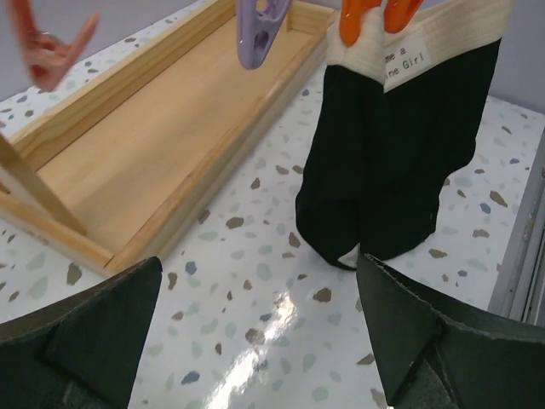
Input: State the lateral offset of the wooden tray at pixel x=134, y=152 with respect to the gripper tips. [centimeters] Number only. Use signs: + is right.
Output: -18.0
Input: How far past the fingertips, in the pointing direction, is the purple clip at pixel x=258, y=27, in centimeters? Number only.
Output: 9.8
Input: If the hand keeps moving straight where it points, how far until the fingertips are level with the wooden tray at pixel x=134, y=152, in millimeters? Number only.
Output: 268
